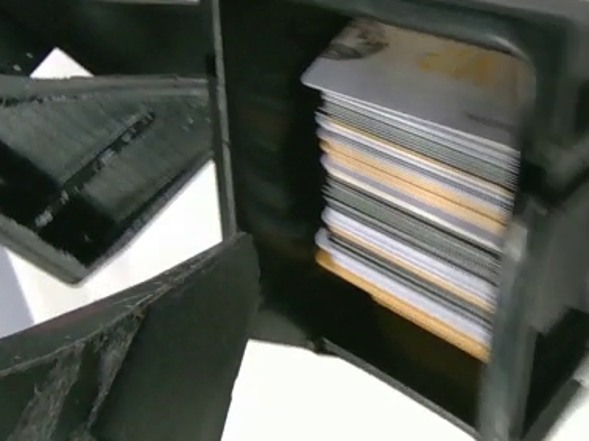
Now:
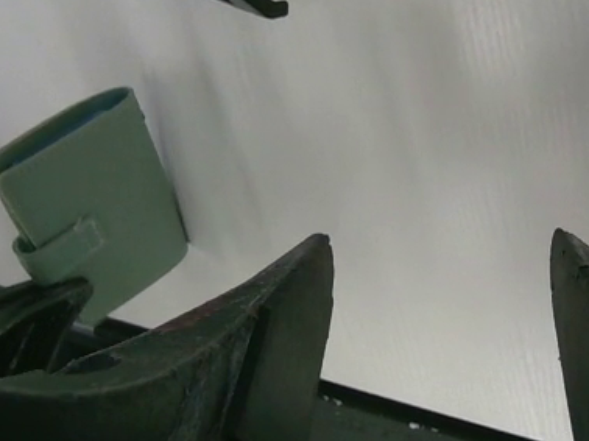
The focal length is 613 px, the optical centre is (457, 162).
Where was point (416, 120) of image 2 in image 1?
out of view
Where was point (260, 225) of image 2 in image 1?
out of view
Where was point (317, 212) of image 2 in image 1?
out of view
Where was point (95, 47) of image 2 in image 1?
hidden
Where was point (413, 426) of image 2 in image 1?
out of view
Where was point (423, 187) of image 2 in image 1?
out of view
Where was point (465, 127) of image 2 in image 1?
out of view
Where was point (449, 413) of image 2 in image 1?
out of view
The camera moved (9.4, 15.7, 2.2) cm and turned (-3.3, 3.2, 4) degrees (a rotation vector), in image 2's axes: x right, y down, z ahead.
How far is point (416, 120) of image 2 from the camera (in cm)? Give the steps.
Same point in image 1: out of view, so can't triangulate
Depth by eye ≈ 23.7 cm
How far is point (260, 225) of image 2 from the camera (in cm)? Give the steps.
Same point in image 1: out of view, so can't triangulate
Depth by eye ≈ 31.8 cm
